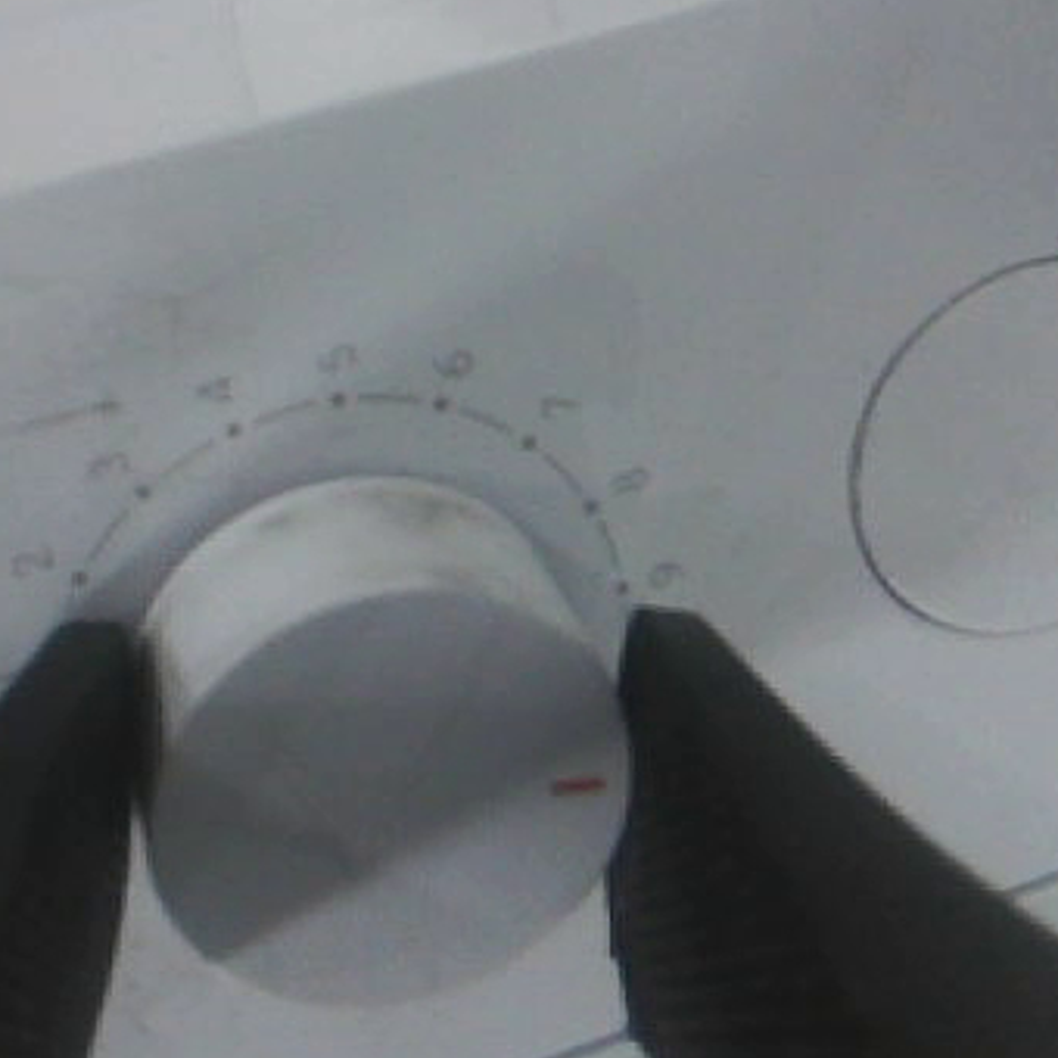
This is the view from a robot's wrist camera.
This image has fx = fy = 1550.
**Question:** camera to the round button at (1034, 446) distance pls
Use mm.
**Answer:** 135 mm.

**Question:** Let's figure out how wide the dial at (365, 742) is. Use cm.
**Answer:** Approximately 3.3 cm.

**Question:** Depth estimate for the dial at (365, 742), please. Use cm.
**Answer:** About 10.7 cm from the camera.

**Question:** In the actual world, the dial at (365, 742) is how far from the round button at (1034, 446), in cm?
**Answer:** Somewhere around 6.7 cm.

